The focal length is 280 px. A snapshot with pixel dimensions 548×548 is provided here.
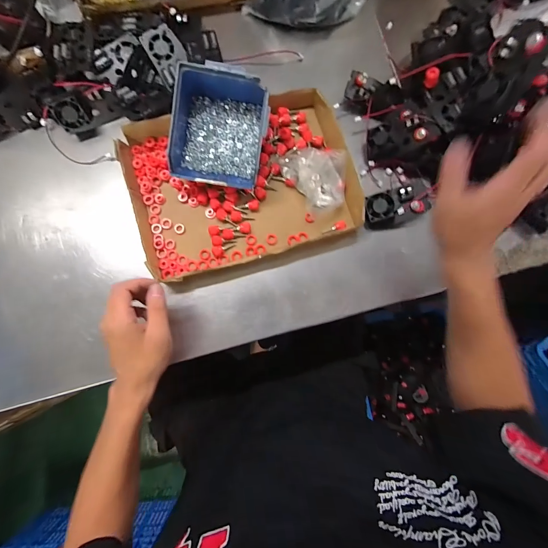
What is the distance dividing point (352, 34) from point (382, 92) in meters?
0.192

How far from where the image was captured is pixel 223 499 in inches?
20.01

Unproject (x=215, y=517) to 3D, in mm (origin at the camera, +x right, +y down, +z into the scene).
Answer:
(-103, 423, 501)

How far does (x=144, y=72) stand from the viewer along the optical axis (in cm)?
42.6

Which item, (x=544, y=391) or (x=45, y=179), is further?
(x=544, y=391)

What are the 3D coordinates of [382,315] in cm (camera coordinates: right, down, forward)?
(35.2, 13.5, 95.4)

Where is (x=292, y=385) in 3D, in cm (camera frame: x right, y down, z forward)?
(3.3, 20.9, 54.2)

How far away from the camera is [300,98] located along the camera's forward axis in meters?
0.445

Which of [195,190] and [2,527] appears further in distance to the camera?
[2,527]

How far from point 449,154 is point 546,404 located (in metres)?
1.076

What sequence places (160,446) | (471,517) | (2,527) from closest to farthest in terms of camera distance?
(471,517) < (160,446) < (2,527)

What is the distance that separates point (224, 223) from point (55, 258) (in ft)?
0.846

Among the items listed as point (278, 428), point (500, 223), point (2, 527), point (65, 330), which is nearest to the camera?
point (500, 223)

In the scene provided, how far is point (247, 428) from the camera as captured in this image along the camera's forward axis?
543 mm

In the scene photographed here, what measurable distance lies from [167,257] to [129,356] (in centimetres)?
15.5

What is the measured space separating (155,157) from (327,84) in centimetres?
41.6

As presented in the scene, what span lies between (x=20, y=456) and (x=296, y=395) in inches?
46.72

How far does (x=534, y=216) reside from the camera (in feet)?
1.551

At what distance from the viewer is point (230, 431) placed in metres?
0.543

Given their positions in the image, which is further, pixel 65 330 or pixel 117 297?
pixel 65 330

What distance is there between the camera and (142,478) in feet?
3.711

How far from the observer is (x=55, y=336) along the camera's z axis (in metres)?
0.397

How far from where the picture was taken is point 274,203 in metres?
0.439
